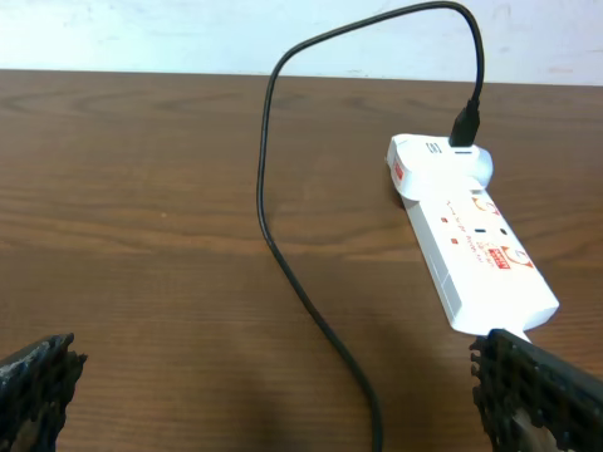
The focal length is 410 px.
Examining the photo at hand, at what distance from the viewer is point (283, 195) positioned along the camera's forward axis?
1.155ft

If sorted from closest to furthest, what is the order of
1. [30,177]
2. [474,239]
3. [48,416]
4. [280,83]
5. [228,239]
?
1. [48,416]
2. [474,239]
3. [228,239]
4. [30,177]
5. [280,83]

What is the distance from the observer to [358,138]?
432 millimetres

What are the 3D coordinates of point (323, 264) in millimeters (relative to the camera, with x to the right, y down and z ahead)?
(15, 27, 293)

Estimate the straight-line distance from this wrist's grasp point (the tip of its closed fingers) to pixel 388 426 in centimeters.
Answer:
14.3

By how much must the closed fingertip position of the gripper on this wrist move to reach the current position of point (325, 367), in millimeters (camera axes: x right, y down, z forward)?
(22, 46, 138)

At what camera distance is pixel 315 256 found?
29.8 cm

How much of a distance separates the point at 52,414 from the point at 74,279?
0.210 meters

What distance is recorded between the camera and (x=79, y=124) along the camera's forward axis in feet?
1.422

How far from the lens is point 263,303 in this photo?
0.263m

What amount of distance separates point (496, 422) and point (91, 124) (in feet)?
1.538

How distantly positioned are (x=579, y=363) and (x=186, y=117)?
0.412 meters

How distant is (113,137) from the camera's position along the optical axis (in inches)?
16.34

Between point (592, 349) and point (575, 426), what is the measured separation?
0.760 ft

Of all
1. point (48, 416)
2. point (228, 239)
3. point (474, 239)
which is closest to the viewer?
point (48, 416)

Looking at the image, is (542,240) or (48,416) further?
(542,240)

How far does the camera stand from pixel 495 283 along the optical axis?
0.819ft

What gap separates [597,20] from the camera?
54.3 cm

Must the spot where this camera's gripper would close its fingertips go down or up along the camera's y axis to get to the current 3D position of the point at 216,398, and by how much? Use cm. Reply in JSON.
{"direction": "down", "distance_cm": 5.7}

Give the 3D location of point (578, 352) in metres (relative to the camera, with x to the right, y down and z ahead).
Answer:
(0.162, 0.074, 0.253)

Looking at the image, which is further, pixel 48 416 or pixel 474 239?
pixel 474 239

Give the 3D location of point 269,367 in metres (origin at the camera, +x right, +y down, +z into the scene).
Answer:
(-0.019, 0.080, 0.230)

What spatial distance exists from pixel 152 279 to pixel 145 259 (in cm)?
2.1

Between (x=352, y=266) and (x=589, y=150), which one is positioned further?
(x=589, y=150)

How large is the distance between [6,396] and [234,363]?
168 mm

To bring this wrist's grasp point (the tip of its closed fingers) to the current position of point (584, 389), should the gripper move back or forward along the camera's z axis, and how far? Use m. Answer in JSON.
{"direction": "back", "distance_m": 0.027}

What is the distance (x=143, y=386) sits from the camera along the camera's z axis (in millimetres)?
216
